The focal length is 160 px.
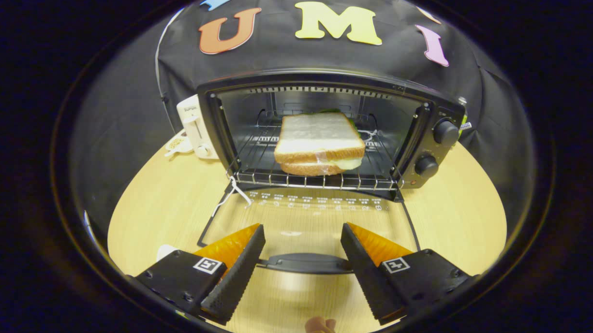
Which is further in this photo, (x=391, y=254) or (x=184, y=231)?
(x=184, y=231)

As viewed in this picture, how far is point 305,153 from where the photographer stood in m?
0.157

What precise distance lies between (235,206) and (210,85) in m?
0.183

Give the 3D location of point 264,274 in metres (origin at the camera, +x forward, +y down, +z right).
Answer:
(0.131, 0.133, -0.037)

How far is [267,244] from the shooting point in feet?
0.540

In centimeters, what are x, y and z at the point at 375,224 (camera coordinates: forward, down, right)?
(17.8, 8.8, 10.4)

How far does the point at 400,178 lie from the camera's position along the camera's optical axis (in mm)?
179

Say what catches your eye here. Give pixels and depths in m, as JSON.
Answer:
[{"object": "toaster oven", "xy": [326, 79], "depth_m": 0.116}, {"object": "rack", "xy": [310, 179], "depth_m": 0.184}]

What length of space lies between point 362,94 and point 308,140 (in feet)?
0.265

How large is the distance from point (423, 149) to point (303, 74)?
0.165 metres

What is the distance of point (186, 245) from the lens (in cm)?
15.2

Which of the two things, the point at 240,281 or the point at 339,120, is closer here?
the point at 240,281

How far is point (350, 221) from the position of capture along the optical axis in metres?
0.186

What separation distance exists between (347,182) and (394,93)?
0.126m

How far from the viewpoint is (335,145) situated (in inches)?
6.24

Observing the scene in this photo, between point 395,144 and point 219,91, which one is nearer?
point 219,91

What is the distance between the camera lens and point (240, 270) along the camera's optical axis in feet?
0.248

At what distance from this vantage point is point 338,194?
0.738ft
